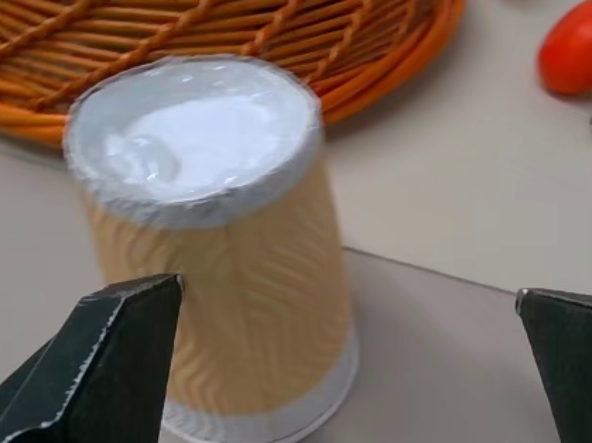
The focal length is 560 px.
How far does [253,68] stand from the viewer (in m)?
0.136

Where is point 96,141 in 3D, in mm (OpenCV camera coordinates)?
(-42, -17, 120)

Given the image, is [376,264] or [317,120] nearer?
[317,120]

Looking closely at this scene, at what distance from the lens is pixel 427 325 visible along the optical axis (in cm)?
18.3

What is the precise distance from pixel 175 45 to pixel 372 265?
0.357 ft

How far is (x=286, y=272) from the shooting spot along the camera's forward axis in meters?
0.120

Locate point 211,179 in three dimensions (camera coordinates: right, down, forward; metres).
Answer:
(-0.016, -0.008, 0.107)

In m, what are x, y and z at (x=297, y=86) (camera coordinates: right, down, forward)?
(0.000, -0.031, 0.131)

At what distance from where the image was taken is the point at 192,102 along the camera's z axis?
12.7cm

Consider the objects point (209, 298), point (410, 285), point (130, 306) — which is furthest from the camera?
point (410, 285)

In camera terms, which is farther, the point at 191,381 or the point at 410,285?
the point at 410,285

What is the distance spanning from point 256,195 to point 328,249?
33mm

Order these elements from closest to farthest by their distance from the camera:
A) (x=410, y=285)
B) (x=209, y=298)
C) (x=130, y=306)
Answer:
(x=130, y=306) < (x=209, y=298) < (x=410, y=285)

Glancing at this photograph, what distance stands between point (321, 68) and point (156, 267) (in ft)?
0.439

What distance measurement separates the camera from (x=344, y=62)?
229 mm

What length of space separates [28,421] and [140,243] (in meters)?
0.056

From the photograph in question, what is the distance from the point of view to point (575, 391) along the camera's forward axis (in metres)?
0.082

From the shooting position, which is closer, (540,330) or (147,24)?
(540,330)

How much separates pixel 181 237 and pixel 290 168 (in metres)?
0.025

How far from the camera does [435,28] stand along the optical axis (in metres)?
0.257

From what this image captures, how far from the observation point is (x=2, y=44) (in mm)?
229

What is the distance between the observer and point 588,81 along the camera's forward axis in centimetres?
26.6

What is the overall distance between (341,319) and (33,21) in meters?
0.168
